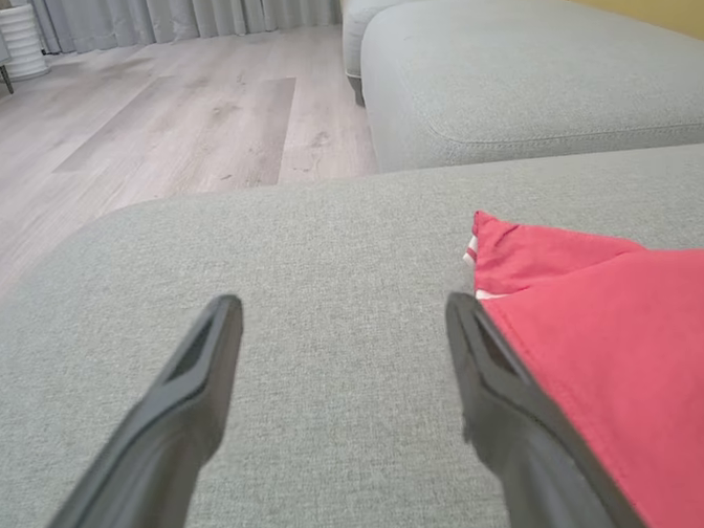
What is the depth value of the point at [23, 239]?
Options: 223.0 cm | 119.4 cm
119.4 cm

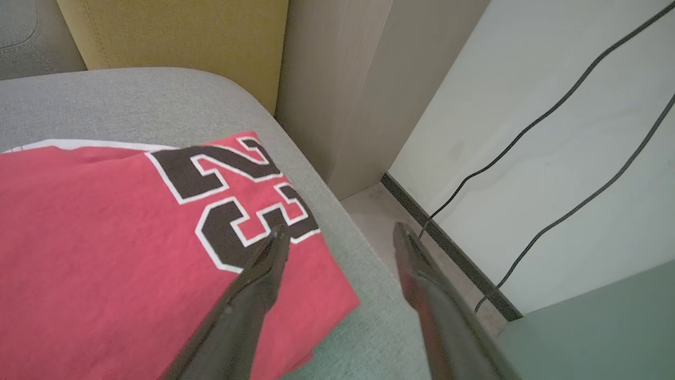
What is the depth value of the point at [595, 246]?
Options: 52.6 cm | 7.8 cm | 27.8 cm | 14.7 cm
52.6 cm

